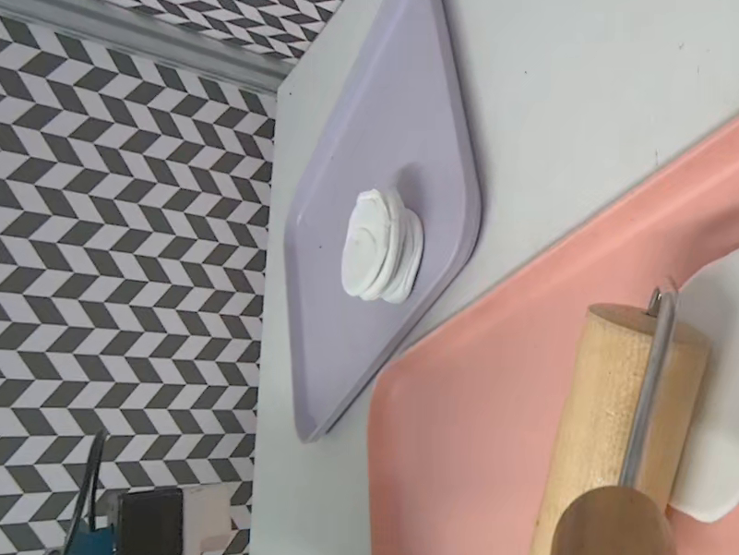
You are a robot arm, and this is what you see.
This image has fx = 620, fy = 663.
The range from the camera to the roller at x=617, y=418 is 16cm.
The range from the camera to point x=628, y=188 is 24cm.
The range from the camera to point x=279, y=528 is 62cm.
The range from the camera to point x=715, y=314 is 17cm.
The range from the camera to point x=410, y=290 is 40cm.
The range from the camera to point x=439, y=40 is 40cm.
